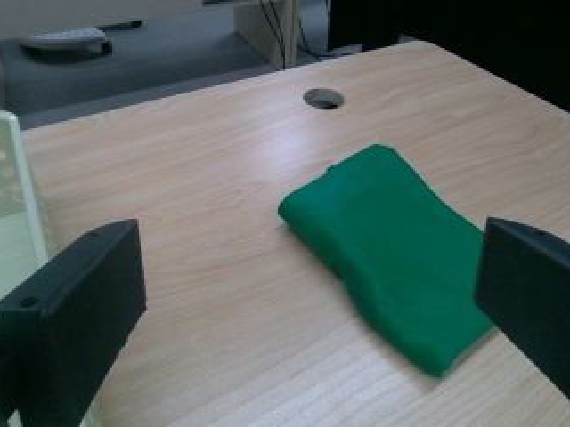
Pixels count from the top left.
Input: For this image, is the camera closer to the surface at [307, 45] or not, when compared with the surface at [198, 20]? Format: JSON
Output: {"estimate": true}
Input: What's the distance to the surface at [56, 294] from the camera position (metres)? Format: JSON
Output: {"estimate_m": 0.060}
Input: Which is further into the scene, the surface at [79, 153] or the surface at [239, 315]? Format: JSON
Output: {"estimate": "surface at [79, 153]"}
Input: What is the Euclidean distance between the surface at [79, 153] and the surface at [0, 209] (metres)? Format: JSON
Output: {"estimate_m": 0.091}
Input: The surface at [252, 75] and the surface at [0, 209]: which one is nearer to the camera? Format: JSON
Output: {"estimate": "surface at [0, 209]"}
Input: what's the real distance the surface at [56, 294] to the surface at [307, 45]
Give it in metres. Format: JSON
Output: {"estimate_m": 1.873}
